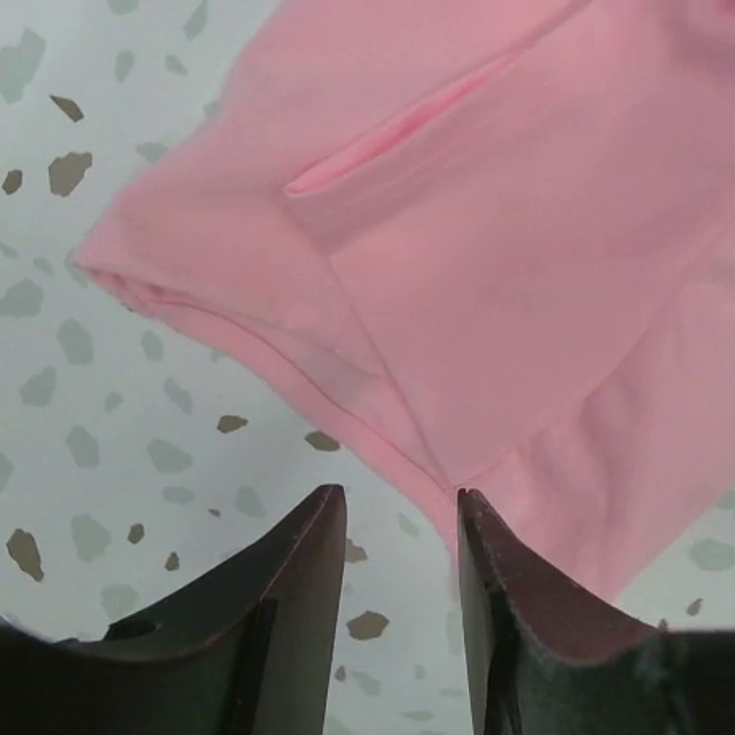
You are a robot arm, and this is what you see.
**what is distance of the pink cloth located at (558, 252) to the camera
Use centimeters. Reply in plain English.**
The z-distance from the camera to the pink cloth located at (558, 252) is 22.5 centimetres.

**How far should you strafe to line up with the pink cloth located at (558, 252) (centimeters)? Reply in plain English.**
In the left-right direction, the pink cloth located at (558, 252) is displaced from the claw by 5.3 centimetres right.

